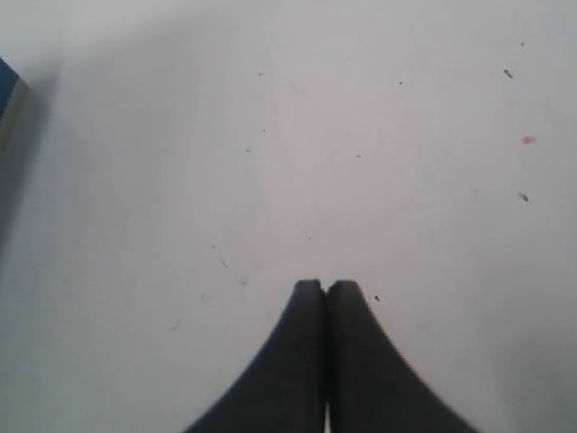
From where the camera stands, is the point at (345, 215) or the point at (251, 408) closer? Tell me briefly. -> Going with the point at (251, 408).
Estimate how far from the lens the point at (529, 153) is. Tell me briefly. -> Around 9.8 inches.
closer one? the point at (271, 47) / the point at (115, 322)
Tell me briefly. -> I'd say the point at (115, 322).
